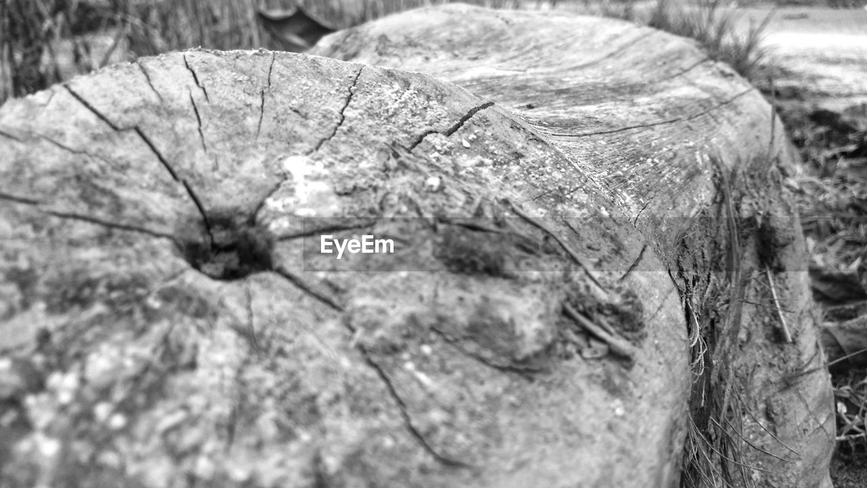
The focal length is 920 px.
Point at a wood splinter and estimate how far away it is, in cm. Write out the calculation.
Pixel: (603, 334)
Endpoints: (563, 306), (635, 358)
Apparent size = √((635 - 563)² + (358 - 306)²) = 89 px
Actual size ≈ 4.5 cm
Distance = focal length · actual size / apparent size = 920 · 4.5 / 89 = 46.5 cm
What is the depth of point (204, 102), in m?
0.488
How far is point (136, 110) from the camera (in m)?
0.476
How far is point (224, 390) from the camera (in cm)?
41.4
